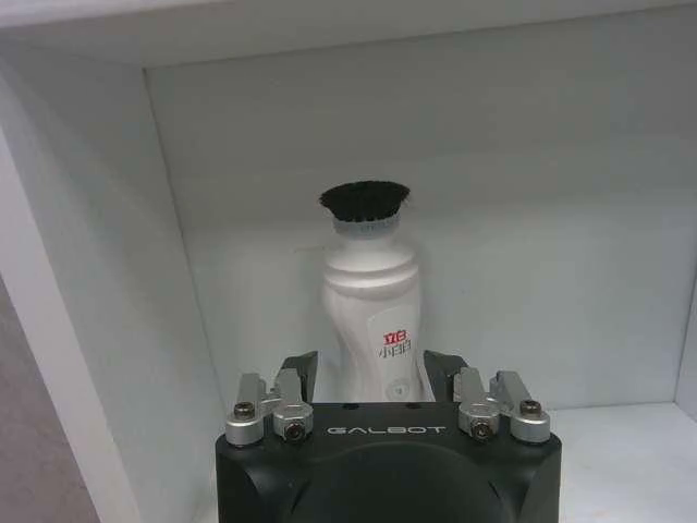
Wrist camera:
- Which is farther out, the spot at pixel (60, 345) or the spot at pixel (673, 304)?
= spot at pixel (673, 304)
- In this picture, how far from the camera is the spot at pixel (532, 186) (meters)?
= 0.221
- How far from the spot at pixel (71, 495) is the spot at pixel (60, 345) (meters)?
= 0.210
